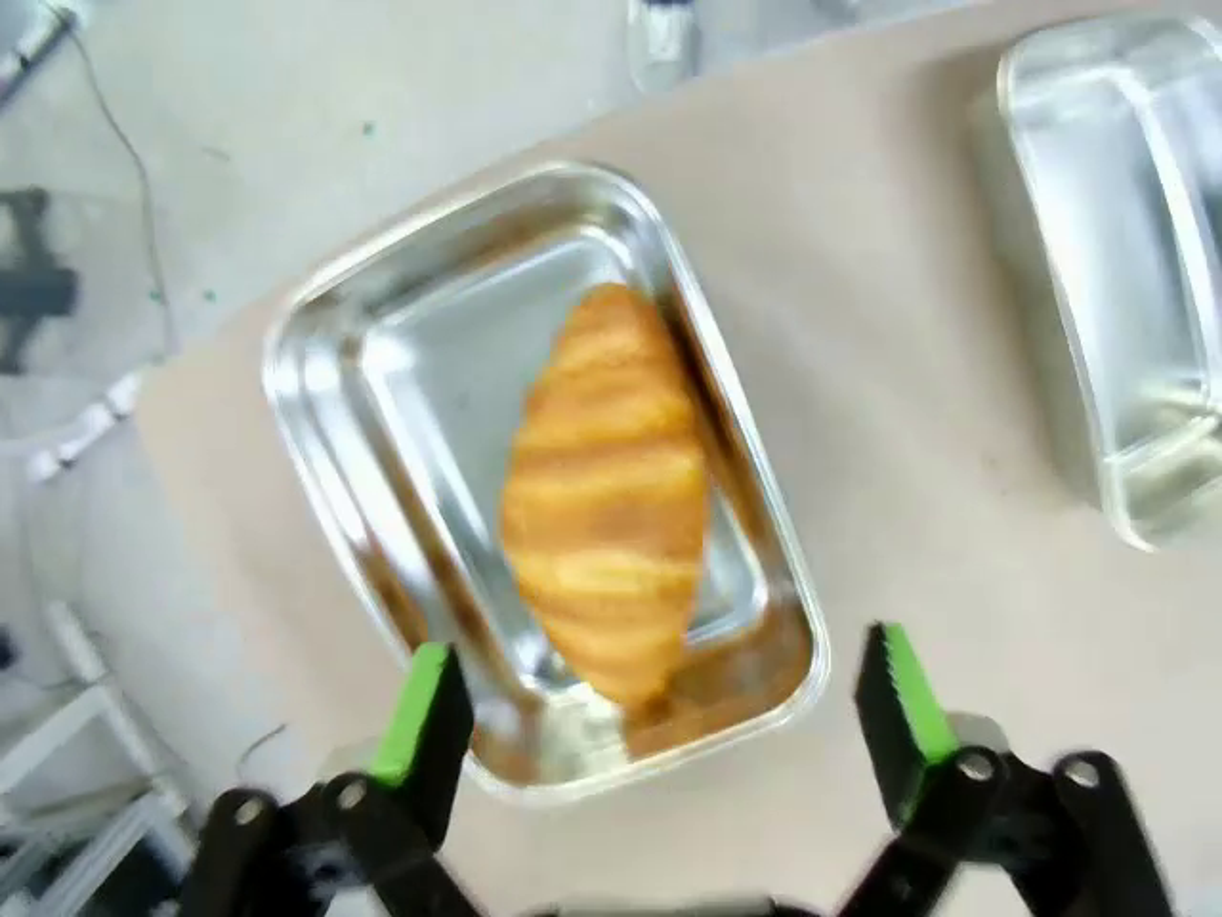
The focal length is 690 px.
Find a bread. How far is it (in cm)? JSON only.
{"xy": [606, 501], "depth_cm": 20.2}
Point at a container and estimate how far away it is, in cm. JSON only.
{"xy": [335, 337], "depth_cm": 21.5}
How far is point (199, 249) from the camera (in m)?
1.12
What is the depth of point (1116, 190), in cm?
21.2
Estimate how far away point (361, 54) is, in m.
1.03
